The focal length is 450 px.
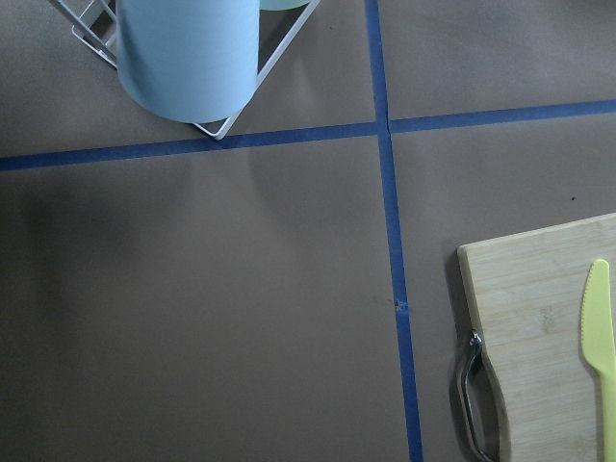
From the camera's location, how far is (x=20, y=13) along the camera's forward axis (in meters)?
0.33

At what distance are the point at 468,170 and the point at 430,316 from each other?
0.364ft

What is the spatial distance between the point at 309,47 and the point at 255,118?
66 millimetres

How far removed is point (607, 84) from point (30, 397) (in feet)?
1.59

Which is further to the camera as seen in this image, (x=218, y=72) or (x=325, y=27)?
(x=325, y=27)

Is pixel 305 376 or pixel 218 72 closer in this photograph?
pixel 218 72

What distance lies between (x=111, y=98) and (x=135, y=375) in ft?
0.67

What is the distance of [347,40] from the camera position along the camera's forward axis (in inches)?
13.07

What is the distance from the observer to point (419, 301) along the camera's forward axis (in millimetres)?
330

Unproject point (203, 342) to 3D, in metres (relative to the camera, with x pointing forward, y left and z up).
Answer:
(0.326, 0.076, -0.079)

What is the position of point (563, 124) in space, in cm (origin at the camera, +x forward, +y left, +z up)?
(33.4, -19.0, 8.1)

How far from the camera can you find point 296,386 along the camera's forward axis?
32.7cm

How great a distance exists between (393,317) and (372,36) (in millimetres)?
209

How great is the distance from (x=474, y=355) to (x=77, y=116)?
0.34 m

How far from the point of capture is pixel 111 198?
1.071 feet

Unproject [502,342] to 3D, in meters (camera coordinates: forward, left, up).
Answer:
(0.316, -0.137, -0.077)

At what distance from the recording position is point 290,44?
332 mm

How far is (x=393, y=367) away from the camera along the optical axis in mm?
329

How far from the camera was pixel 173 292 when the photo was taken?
32.6 cm

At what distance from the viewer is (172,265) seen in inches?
12.86
